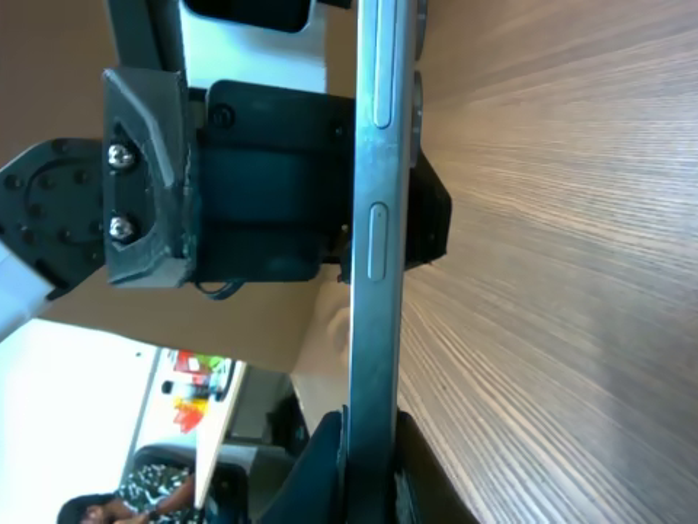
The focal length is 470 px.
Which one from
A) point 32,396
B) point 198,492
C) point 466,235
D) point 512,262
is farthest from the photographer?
point 32,396

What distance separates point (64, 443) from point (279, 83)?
2885 millimetres

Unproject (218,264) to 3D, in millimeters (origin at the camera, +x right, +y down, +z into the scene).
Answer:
(-45, 1, 167)

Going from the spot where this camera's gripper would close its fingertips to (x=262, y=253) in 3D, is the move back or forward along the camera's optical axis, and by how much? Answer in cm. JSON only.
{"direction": "forward", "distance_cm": 7.6}

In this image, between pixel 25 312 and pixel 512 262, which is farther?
pixel 512 262

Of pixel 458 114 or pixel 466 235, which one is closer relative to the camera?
pixel 466 235

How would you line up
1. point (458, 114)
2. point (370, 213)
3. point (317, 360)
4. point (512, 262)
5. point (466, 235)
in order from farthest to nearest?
point (317, 360) > point (458, 114) > point (466, 235) > point (512, 262) > point (370, 213)

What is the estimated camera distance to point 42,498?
2.507m

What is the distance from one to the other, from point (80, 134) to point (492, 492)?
2.372 ft

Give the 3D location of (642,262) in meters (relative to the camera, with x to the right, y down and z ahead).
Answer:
(0.178, 0.000, 0.276)

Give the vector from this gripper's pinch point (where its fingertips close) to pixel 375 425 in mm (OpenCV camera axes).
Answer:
(0, -8, -17)

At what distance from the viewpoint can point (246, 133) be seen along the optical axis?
161 mm

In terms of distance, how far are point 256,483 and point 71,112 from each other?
2.037 meters

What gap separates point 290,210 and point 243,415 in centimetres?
221.2

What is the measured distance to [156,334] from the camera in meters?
0.820

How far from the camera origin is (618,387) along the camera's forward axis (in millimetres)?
269

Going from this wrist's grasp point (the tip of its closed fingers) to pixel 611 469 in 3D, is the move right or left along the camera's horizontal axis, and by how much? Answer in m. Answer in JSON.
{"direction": "right", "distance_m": 0.146}

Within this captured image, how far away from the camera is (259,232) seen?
16.9 centimetres

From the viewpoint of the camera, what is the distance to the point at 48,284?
229 mm

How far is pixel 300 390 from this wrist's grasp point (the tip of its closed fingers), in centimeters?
76.2

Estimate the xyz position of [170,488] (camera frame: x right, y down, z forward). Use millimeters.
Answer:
(-836, 1065, 2254)

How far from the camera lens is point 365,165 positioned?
0.242ft

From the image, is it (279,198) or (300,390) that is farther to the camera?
(300,390)

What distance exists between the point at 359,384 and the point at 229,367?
200.7 cm

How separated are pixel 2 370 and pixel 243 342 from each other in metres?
2.120

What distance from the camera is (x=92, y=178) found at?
215mm

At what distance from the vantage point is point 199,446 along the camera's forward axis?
2.264 metres
